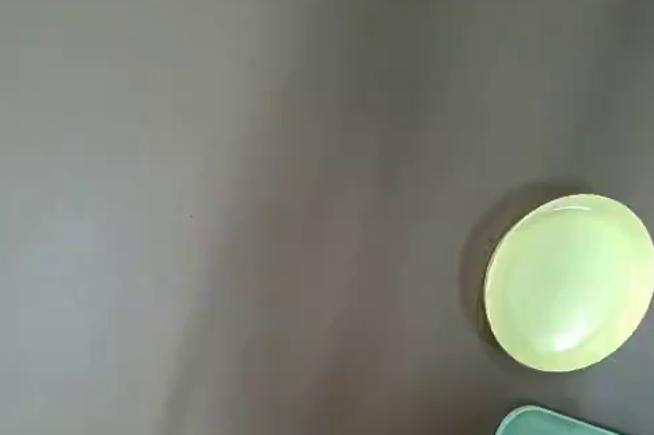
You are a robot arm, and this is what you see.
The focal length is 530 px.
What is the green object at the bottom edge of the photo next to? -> It is next to a round yellow dish.
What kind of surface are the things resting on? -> A plain greyish surface
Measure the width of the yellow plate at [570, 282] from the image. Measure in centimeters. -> 18.8 cm
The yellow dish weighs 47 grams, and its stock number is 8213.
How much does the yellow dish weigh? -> The yellow dish weighs 47 grams.
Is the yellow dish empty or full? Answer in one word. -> Empty
